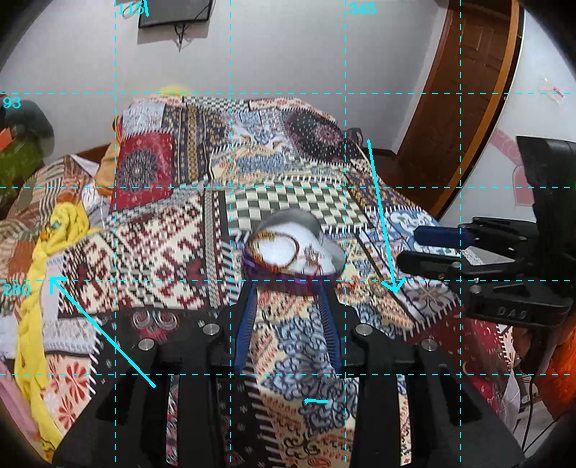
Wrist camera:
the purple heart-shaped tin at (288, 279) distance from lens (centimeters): 19.1
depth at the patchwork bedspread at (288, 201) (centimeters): 30.6
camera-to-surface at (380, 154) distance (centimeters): 201.0
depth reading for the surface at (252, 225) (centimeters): 26.0
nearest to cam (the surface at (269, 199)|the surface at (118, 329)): surface at (118, 329)
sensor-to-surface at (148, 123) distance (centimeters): 42.5
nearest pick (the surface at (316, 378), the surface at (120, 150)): surface at (316, 378)
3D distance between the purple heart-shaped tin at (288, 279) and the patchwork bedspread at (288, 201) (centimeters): 14.2
